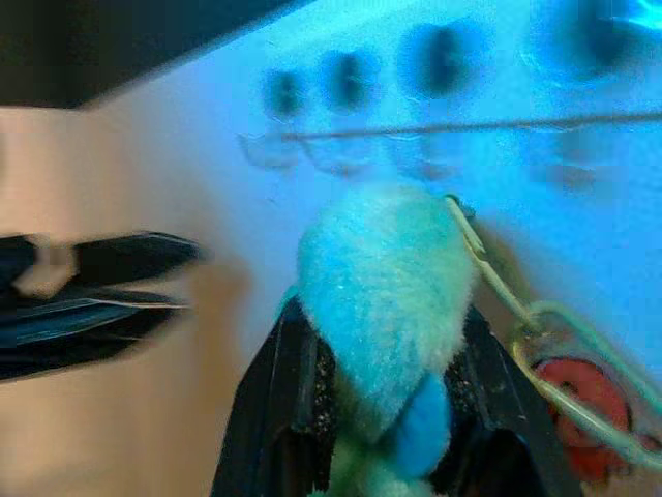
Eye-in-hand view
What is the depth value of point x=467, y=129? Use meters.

0.12

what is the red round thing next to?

The red round thing is next to a pale green cord, which passes partly over it.

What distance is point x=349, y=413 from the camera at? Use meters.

0.08

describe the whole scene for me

A fuzzy teal plush is between two black gripper fingers, with a pale green cord and a red round object to its right. Behind it is a blue-lit surface with a row of dark round spots and a thin dark line. More black pointed parts stick in from the left against a beige, blurry background.

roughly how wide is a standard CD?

about 12 cm

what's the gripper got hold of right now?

a fuzzy teal plush

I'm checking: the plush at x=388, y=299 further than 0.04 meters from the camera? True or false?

true

